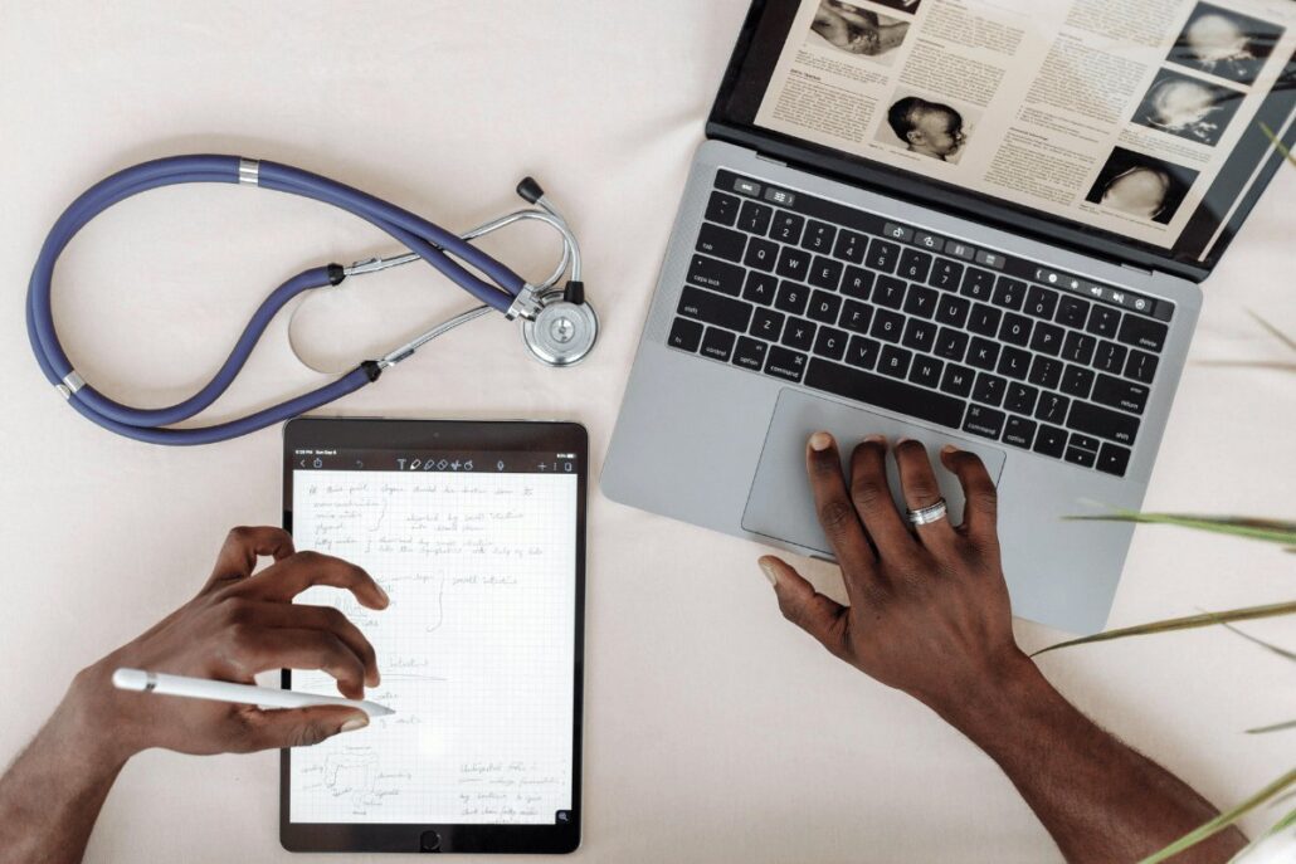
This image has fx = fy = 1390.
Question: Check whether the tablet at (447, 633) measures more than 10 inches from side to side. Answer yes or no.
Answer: no

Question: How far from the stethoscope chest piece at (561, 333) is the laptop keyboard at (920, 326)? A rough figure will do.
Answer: ~8 inches

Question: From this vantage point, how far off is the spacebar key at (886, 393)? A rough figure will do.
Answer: I'd say 32 inches.

